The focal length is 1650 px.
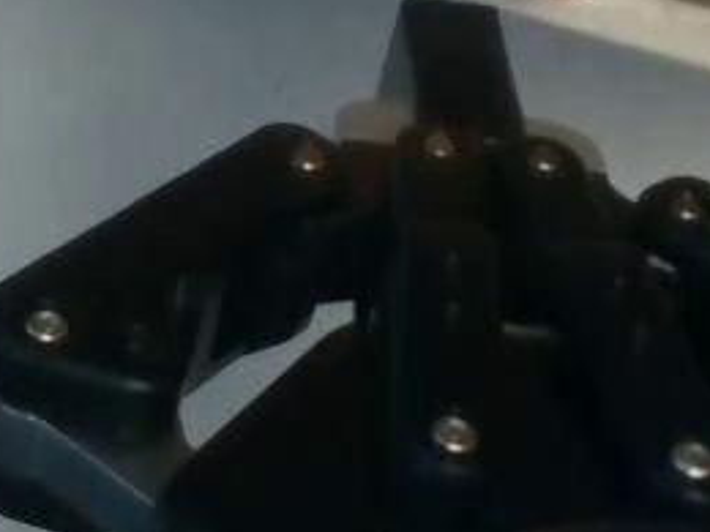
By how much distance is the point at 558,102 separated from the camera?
39.9 cm

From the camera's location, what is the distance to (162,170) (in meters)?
0.397

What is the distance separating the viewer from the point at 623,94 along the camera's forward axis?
400 mm

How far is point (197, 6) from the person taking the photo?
385 mm

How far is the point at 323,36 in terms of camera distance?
39.0 cm
